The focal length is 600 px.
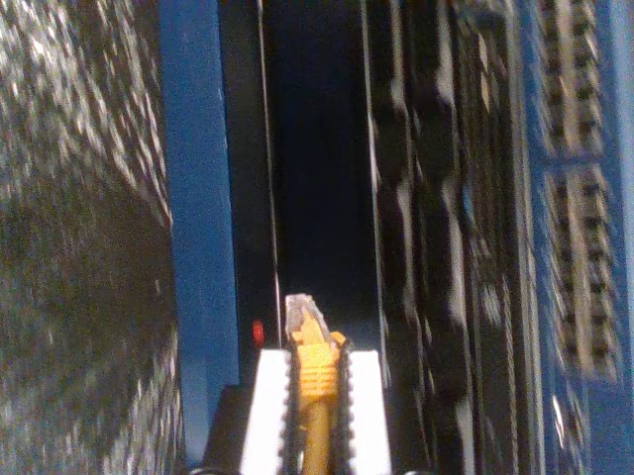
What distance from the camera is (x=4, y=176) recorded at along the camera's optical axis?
28.7 centimetres

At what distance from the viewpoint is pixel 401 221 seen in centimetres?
33.1

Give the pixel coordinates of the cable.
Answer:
(316, 396)

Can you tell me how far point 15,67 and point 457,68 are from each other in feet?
0.707

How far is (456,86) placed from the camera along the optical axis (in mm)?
309

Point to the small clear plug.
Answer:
(300, 315)

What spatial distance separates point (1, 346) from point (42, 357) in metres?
0.021

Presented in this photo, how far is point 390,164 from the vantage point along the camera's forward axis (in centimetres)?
33.4

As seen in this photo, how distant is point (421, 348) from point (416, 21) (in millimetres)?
174

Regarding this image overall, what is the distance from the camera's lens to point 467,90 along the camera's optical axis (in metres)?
0.307

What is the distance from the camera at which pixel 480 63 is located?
0.992ft

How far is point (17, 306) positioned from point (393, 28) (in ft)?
0.782

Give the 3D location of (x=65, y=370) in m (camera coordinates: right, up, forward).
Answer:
(-0.132, -0.069, 0.312)

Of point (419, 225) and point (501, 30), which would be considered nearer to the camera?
point (501, 30)

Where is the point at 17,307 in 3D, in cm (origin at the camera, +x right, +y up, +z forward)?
(-14.7, -3.5, 29.2)

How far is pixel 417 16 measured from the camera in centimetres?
31.8

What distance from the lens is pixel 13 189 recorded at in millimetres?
291
